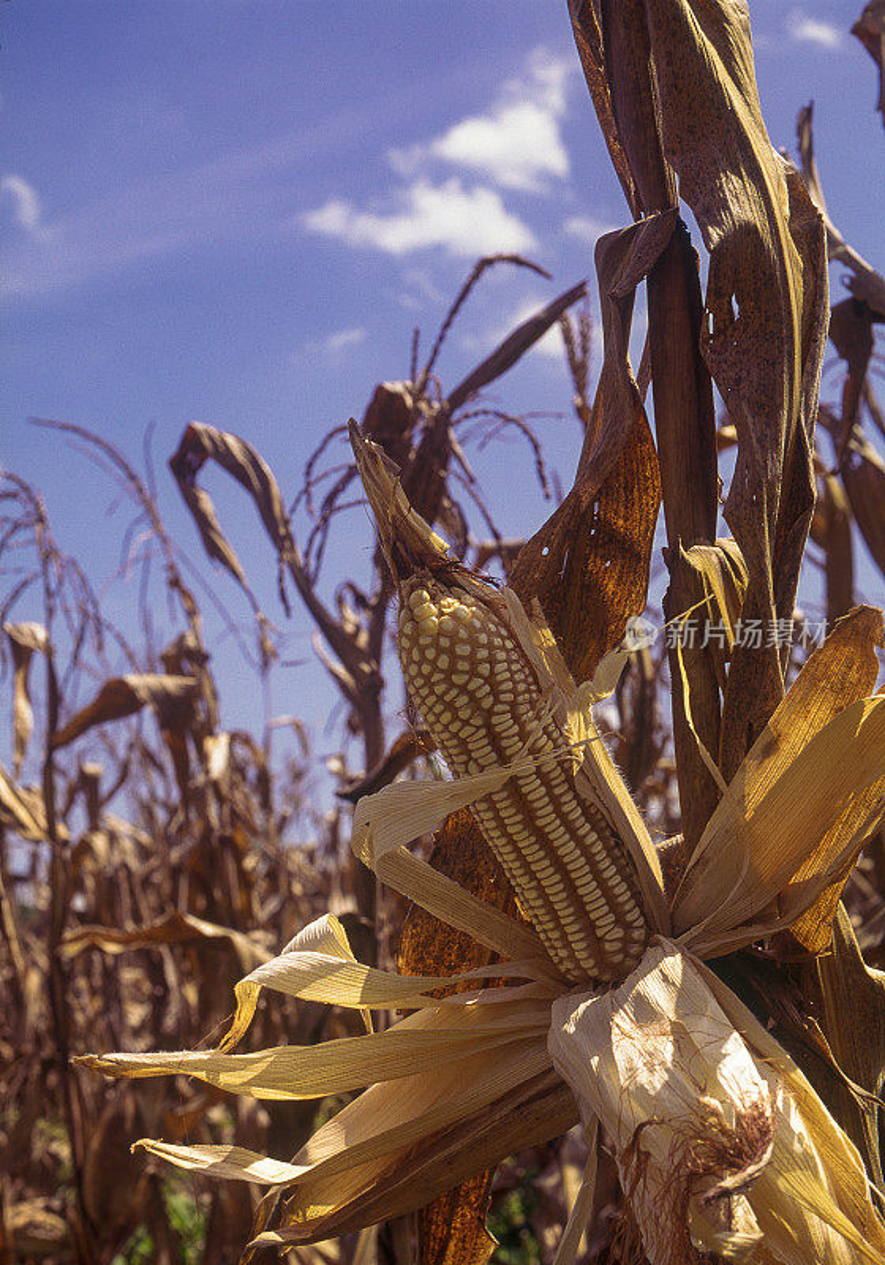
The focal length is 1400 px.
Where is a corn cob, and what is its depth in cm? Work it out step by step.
Pixel: (538, 797)
Endpoints: (418, 576), (620, 978)
Size in pixels = √((620 - 418)² + (978 - 576)²) = 450 px
Physical size ≈ 16.5 cm
Distance = focal length × physical size / size in pixels = 1400 × 16.5 / 450 = 51.3 cm
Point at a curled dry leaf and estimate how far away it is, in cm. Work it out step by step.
Pixel: (606, 481)
Endpoints: (577, 680), (647, 219)
Size in pixels = √((647 - 577)² + (680 - 219)²) = 466 px
Physical size ≈ 19.4 cm
Distance = focal length × physical size / size in pixels = 1400 × 19.4 / 466 = 58.3 cm
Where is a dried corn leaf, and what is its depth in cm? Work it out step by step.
Pixel: (350, 1052)
Endpoints: (84, 1064), (546, 1023)
Size in pixels = √((546 - 84)² + (1064 - 1023)²) = 464 px
Physical size ≈ 17.2 cm
Distance = focal length × physical size / size in pixels = 1400 × 17.2 / 464 = 51.9 cm
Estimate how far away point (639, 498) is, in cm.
58.2
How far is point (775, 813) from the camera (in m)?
0.51
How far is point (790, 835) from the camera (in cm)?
51.3
